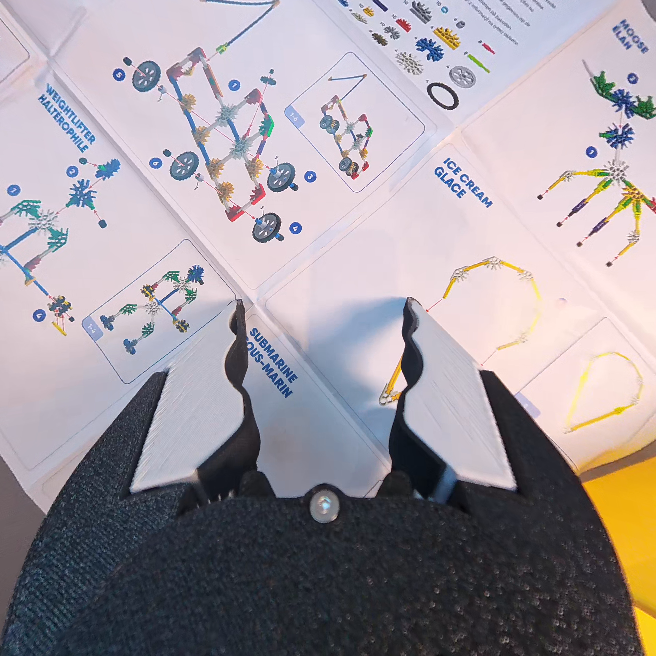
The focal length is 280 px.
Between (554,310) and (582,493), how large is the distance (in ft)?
0.401

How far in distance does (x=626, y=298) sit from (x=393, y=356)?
0.425 feet

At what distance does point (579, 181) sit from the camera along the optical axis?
0.504 feet

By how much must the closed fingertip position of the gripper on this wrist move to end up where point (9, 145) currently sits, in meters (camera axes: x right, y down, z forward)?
(-0.182, -0.090, 0.005)

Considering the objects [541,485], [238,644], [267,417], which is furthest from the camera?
[267,417]

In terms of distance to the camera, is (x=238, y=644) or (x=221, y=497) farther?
(x=221, y=497)

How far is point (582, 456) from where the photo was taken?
144mm

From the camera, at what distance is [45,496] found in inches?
5.63

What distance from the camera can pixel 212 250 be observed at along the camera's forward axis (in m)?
0.152

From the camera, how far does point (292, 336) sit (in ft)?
0.487

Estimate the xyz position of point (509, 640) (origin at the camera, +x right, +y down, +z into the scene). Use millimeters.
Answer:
(25, 43, 38)

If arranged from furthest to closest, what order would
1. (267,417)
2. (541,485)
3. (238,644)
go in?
(267,417) > (541,485) > (238,644)

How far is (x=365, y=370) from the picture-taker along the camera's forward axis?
14.7 cm

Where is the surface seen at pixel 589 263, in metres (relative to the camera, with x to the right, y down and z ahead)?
(0.143, -0.035, 0.150)

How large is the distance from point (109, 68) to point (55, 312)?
14.4 cm

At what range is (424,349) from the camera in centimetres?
9.8

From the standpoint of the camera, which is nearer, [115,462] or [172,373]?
[115,462]

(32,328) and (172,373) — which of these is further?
(32,328)

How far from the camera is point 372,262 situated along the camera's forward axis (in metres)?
0.151

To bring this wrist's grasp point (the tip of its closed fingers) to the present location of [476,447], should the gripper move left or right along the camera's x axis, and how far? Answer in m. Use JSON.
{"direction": "right", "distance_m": 0.036}

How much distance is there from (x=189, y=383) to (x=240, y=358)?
0.020m

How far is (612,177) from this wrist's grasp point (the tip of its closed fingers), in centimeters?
17.3

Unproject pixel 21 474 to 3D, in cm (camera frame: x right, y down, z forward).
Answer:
(-16.1, 7.6, 14.4)

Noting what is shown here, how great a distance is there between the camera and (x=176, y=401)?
7.8cm

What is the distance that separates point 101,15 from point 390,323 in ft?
0.807

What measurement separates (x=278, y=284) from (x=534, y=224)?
14.5 cm

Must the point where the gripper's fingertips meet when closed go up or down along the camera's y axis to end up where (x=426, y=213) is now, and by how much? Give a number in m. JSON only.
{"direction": "up", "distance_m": 0.049}
